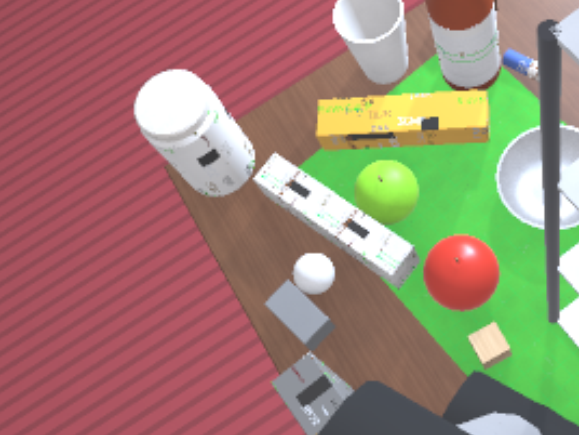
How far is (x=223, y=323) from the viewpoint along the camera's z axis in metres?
1.87

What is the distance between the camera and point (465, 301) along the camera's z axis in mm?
830

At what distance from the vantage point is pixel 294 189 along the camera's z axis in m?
0.93

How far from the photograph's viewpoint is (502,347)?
2.705ft

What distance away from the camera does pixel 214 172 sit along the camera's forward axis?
944 millimetres

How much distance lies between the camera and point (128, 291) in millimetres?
1956

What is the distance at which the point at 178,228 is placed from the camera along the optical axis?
197.9 centimetres
